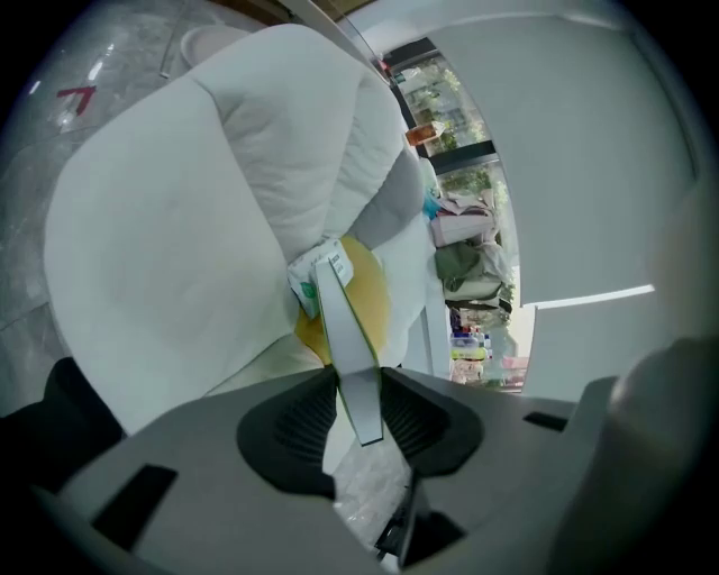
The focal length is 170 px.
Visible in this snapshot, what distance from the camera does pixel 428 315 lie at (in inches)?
31.22

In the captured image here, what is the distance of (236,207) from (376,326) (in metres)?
0.454

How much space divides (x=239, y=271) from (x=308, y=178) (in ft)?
0.495

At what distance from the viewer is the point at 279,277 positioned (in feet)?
0.770

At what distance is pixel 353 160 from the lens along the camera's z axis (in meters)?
0.284

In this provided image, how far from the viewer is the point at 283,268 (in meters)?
0.254

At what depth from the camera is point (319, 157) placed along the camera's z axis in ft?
0.642

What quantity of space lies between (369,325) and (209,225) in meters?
0.425

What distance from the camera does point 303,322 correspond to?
1.077 ft

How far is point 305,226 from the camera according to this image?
0.901 feet

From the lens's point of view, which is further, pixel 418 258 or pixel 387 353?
pixel 418 258

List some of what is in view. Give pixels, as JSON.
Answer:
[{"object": "book", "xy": [343, 327]}]

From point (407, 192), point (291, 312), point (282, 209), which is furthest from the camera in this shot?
point (407, 192)

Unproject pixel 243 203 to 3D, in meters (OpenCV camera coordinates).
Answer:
(-0.118, -0.087, 0.145)

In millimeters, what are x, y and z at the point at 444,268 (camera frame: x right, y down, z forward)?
(354, -76, 651)

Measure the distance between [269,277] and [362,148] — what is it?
0.293m

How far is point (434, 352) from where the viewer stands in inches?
32.90

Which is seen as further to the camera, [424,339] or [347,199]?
[424,339]
